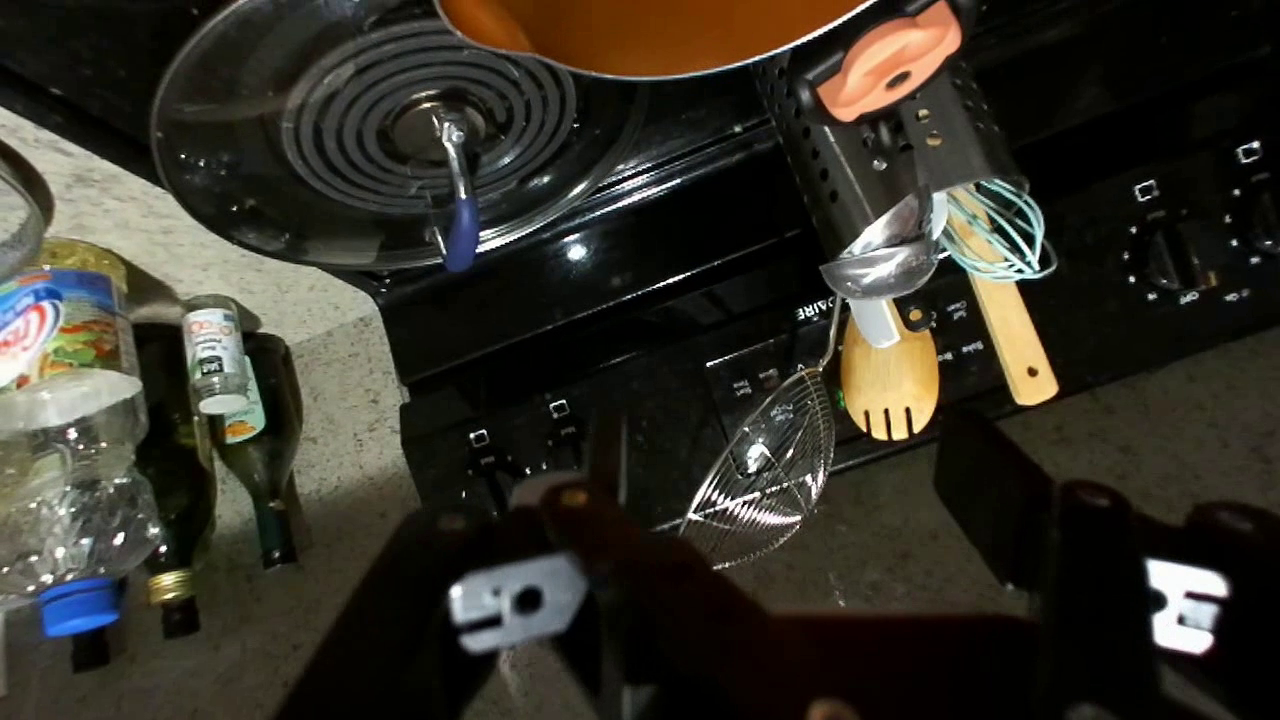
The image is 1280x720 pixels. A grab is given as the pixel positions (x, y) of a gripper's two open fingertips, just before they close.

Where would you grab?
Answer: [[424, 196], [487, 192]]

